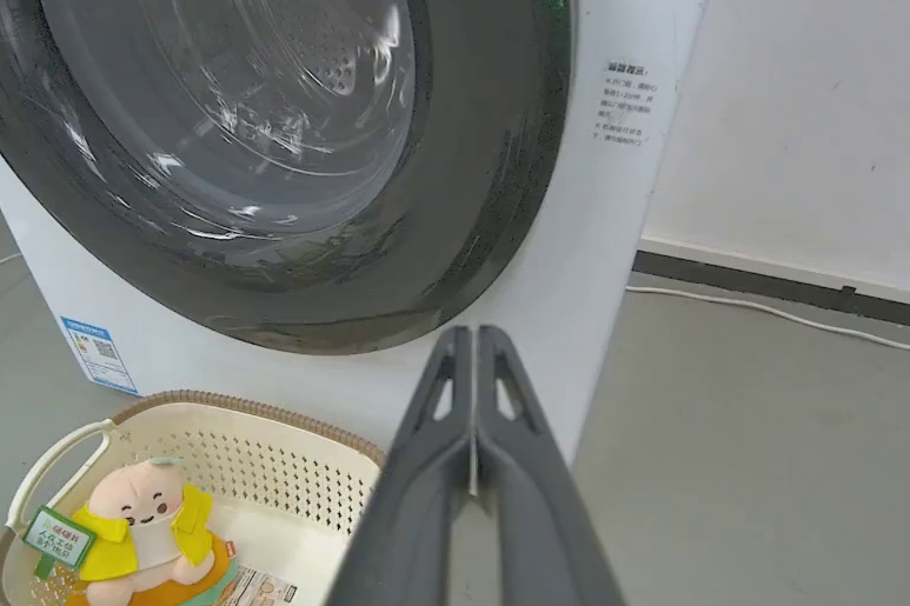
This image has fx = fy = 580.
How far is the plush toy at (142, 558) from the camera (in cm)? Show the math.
Physical size ≈ 12.8 cm
Endpoints: (86, 553), (236, 567)
Size in pixels = √((236 − 86)² + (567 − 553)²) = 151 px
Depth = focal length × physical size / size in pixels = 580 × 12.8 / 151 = 49.2 cm
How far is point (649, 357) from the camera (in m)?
0.85
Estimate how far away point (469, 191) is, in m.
0.35
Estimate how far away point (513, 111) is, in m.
0.32
